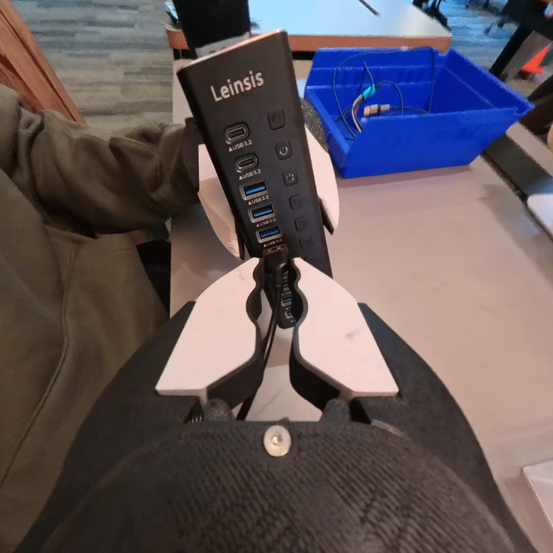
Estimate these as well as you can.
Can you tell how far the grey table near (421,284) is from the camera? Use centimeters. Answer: ~30.9 centimeters
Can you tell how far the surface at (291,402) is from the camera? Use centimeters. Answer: ~23.2 centimeters
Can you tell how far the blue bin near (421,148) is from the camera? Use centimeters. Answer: ~37.3 centimeters
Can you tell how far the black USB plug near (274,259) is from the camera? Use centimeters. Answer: ~13.7 centimeters
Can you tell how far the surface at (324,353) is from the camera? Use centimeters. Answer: ~7.4 centimeters
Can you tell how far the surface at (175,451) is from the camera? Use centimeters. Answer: ~4.8 centimeters
